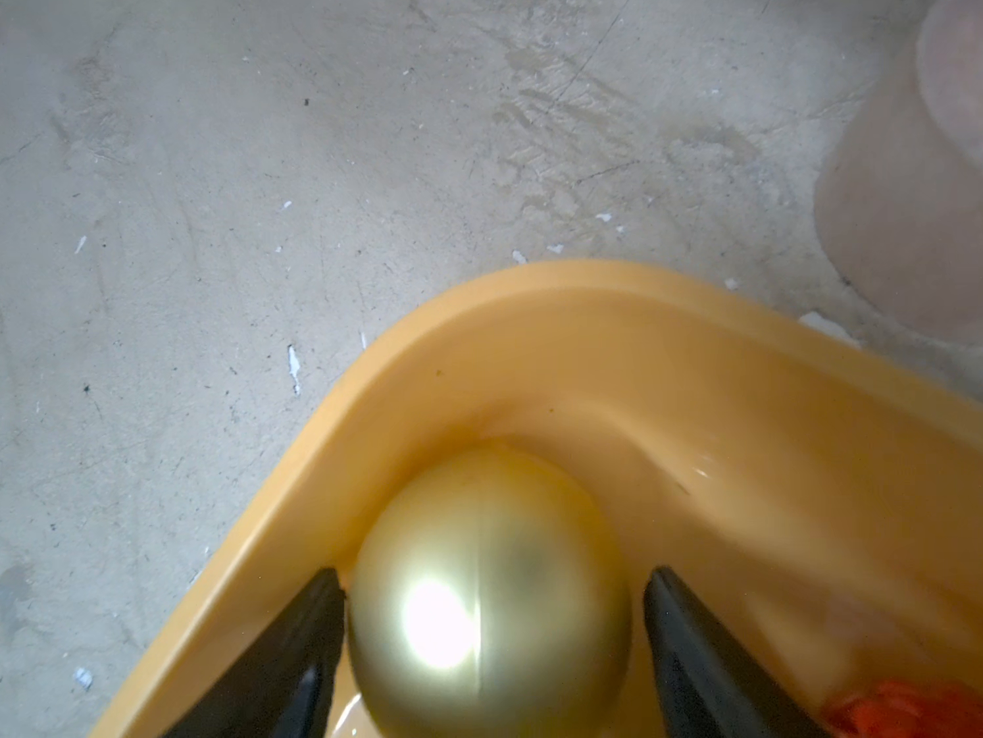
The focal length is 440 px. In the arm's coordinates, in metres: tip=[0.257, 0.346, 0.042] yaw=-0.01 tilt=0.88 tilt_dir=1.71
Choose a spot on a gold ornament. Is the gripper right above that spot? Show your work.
Gold ornament: pixel (489, 631)
Going straight down, the gripper lands at: (494, 594)
Error right in the picture ≈ 0.003 m
Error up in the picture ≈ -0.003 m
Picture right, in the arm's axes = (cos(yaw), sin(yaw)) = (cos(-0.01), sin(-0.01)) = (1.000, -0.010)
Picture up, in the arm's axes = (-sin(yaw), cos(yaw)) = (0.010, 1.000)
Move = error right × picture right + error up × picture up = 0.003 × (1.000, -0.010) + (-0.003) × (0.010, 1.000) = (0.003, -0.003) m
Target = tip + move = (0.257, 0.346) + (0.003, -0.003) = (0.260, 0.343) m
Length of the move = √(0.003² + (-0.003)²) = 0.004 m
Lined up (within 0.02 m)? 0.004 < 0.02, so yes
